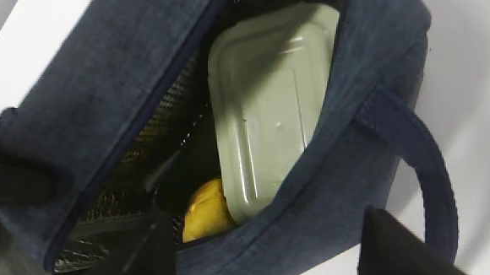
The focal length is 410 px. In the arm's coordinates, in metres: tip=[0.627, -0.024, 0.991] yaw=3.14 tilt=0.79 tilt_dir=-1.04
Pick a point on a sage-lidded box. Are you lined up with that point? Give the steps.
Sage-lidded box: pixel (268, 105)
Where the gripper would land if lowered vertically: (390, 245)
Offset right in the picture ≈ -0.055 m
Offset up in the picture ≈ 0.089 m
Picture right, in the arm's axes = (cos(yaw), sin(yaw)) = (cos(3.14), sin(3.14)) = (-1.000, 0.002)
Picture up, in the arm's axes = (-sin(yaw), cos(yaw)) = (-0.002, -1.000)
Move = offset right × picture right + offset up × picture up = -0.055 × (-1.000, 0.002) + 0.089 × (-0.002, -1.000) = (0.055, -0.089) m
New position = tip + move = (0.627, -0.024) + (0.055, -0.089) = (0.682, -0.113) m
Length of the move = √(0.055² + (-0.089)²) = 0.105 m
Lined up (within 0.02 m)? 0.105 ≥ 0.02, so no
